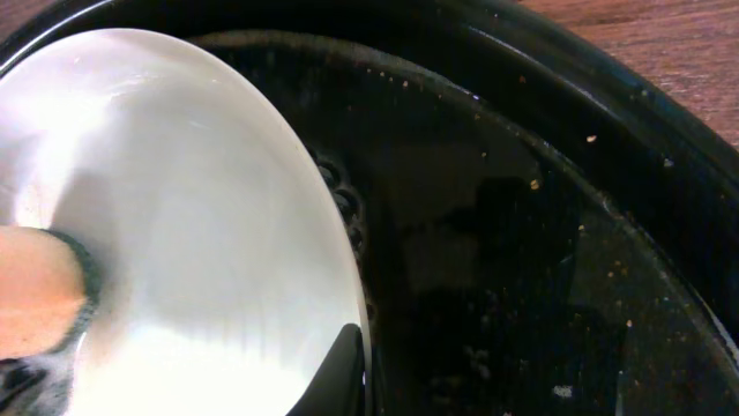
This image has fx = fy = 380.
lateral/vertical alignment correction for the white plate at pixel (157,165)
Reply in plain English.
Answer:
Translate 7.2 cm to the left and 3.1 cm up.
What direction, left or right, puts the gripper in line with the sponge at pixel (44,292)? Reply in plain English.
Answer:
left
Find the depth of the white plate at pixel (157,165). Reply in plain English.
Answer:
Estimated at 12.8 cm.
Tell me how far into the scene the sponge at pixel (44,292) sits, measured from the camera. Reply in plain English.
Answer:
The camera is 12.8 cm from the sponge at pixel (44,292).
